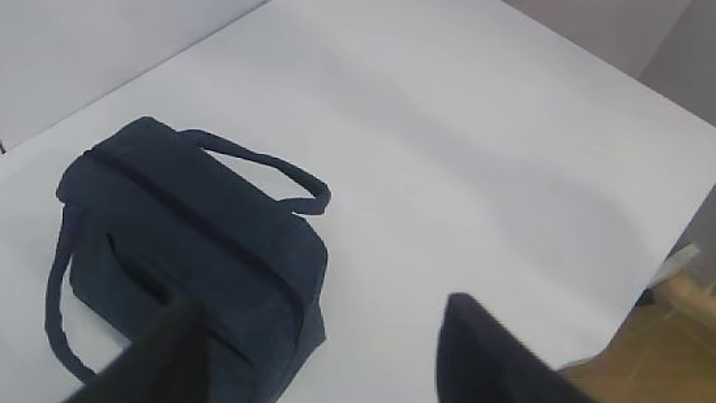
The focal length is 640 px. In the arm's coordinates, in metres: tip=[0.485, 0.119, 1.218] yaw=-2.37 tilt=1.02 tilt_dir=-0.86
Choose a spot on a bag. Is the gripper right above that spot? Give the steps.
Bag: pixel (187, 262)
Where the gripper would land: below the picture
Error right in the picture ≈ -0.061 m
Error up in the picture ≈ 0.179 m
Picture right, in the arm's axes = (cos(yaw), sin(yaw)) = (cos(-2.37), sin(-2.37)) = (-0.717, -0.697)
Picture up, in the arm's axes = (-sin(yaw), cos(yaw)) = (0.697, -0.717)
Move = error right × picture right + error up × picture up = -0.061 × (-0.717, -0.697) + 0.179 × (0.697, -0.717) = (0.168, -0.086) m
Goal = tip + move = (0.485, 0.119) + (0.168, -0.086) = (0.653, 0.033) m
Distance to move = √(0.168² + (-0.086)²) = 0.189 m
Lined up (within 0.02 m)? 0.189 ≥ 0.02, so no
